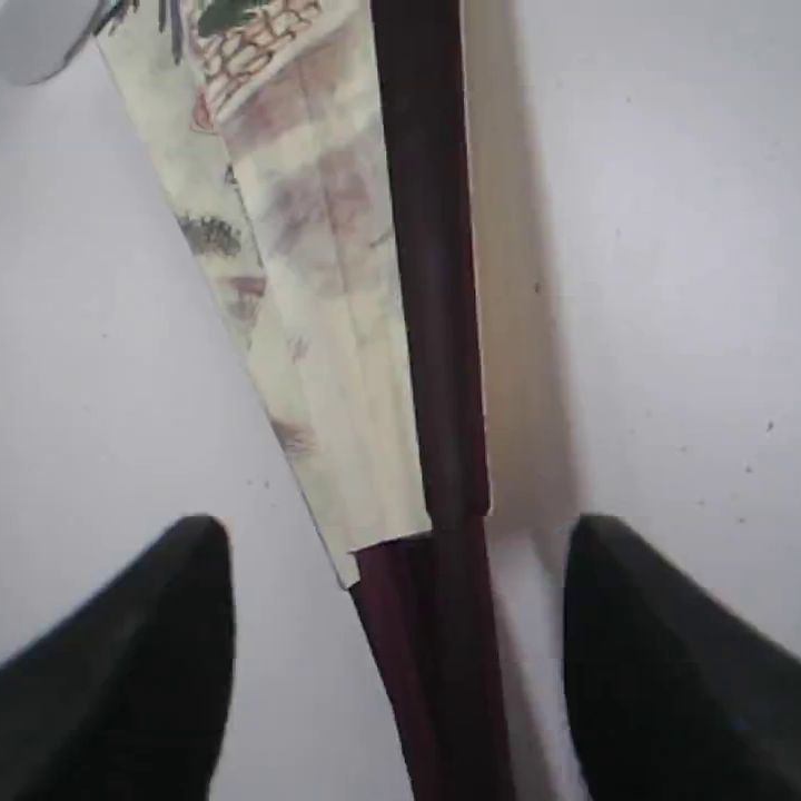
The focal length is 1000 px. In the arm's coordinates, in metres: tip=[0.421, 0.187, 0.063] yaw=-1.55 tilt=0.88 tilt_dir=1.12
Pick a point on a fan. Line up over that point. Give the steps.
Fan: at (328, 279)
Going straight down, the gripper lands at: (712, 530)
Gap right in the image: about -0.078 m
Gap up in the image: about 0.046 m
Image right, in the arm's axes = (cos(yaw), sin(yaw)) = (cos(-1.55), sin(-1.55)) = (0.021, -1.000)
Image up, in the arm's axes = (-sin(yaw), cos(yaw)) = (1.000, 0.021)
Move = gap right * image right + gap up * image up = -0.078 * (0.021, -1.000) + 0.046 * (1.000, 0.021) = (0.044, 0.079) m
Goal = tip + move = (0.421, 0.187) + (0.044, 0.079) = (0.465, 0.266) m
Length of the move = sqrt(0.044^2 + 0.079^2) = 0.090 m
Lined up before moving (within 0.02 m)? 0.090 >= 0.02, so no
